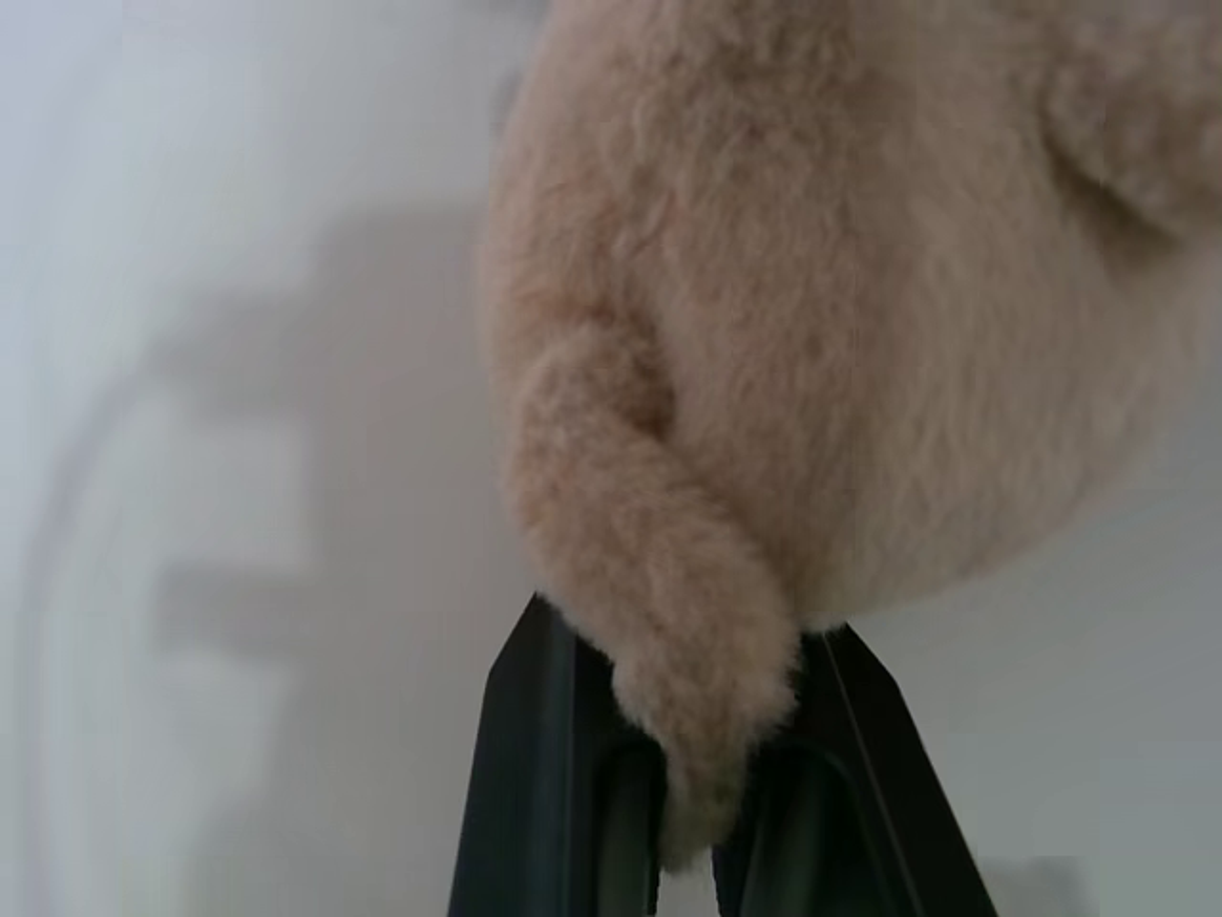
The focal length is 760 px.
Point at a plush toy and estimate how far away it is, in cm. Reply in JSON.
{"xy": [669, 650], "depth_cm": 5.9}
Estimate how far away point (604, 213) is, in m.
0.063
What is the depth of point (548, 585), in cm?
6.1
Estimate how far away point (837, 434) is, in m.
0.060
